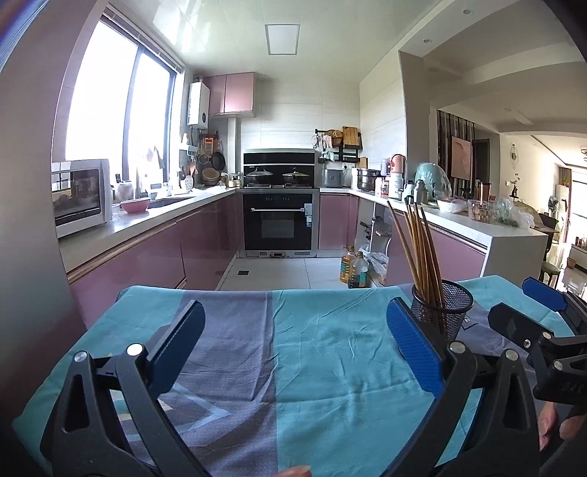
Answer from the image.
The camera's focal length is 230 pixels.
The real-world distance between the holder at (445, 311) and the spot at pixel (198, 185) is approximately 2.7 meters.
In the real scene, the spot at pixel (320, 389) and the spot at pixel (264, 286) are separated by 1.8 meters, point to point.
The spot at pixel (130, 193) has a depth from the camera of 1.2 meters.
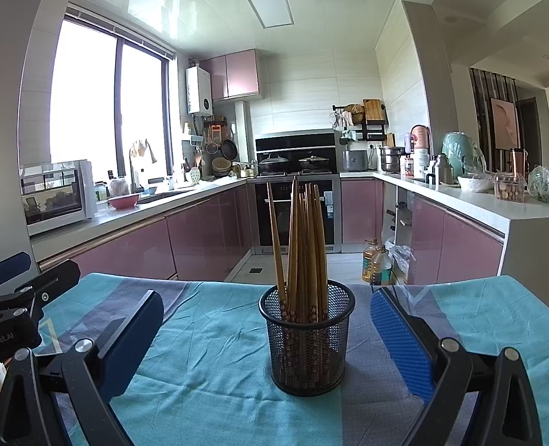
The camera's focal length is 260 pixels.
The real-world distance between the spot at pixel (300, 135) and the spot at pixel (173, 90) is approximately 1.5 meters.
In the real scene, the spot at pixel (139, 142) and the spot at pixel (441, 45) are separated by 2.3 meters, point to point.
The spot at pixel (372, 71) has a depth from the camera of 2.5 meters.
